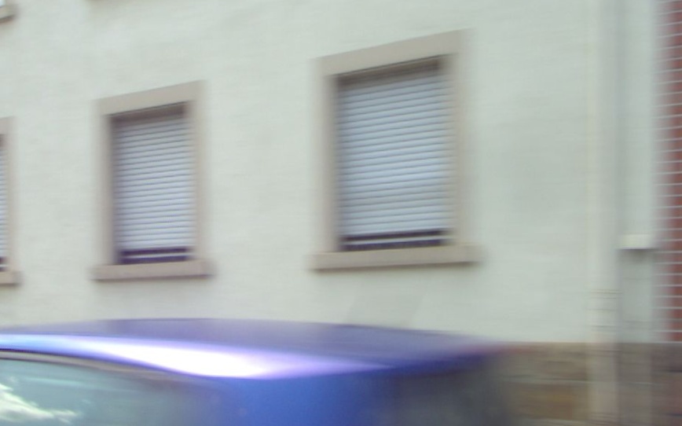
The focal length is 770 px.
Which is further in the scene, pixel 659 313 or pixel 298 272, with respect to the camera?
pixel 298 272

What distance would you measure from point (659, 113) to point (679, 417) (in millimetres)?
2160

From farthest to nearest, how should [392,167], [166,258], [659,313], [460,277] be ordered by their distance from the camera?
1. [166,258]
2. [392,167]
3. [460,277]
4. [659,313]

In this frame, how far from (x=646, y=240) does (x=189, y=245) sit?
158 inches

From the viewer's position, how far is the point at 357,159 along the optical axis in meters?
7.28

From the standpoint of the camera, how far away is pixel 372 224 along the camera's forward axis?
7193 mm

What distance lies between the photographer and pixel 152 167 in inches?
315

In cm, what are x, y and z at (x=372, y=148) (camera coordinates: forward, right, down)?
(725, 24, -55)

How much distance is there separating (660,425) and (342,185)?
124 inches

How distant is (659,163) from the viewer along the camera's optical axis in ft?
21.0

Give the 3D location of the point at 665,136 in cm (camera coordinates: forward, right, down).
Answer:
(640, 232, -50)

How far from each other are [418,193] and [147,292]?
284 centimetres

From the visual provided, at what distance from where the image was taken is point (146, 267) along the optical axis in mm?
7672

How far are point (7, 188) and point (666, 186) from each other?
21.3 feet

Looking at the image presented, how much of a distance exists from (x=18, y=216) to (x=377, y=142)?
4.15 metres

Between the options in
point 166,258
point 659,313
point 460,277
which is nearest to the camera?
point 659,313

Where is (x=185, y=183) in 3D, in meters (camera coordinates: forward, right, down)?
(7.87, -1.60, -0.31)

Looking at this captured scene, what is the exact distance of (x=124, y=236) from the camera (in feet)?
26.5

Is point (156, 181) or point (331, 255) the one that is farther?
point (156, 181)

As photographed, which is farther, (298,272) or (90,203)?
(90,203)

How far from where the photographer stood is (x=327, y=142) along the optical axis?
23.7 ft

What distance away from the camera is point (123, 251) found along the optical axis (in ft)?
26.5

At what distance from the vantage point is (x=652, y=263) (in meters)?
6.30
